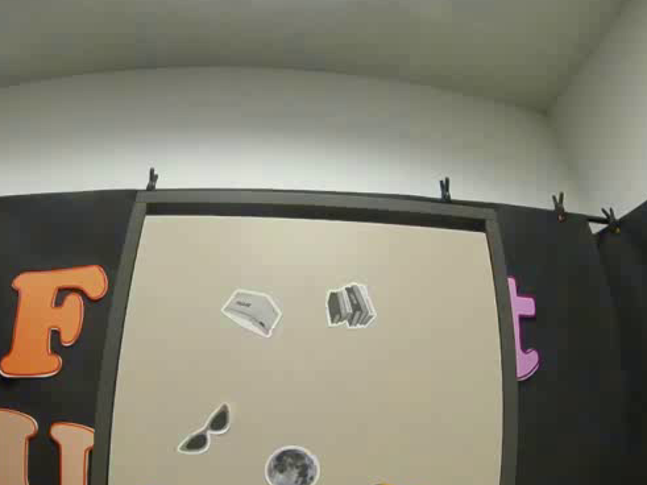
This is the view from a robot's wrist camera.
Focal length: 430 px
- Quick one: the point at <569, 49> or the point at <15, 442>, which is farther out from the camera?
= point at <569, 49>
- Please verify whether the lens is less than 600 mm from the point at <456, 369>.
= yes
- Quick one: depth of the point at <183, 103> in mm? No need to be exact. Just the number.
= 1601
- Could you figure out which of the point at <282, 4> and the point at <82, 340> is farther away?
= point at <282, 4>
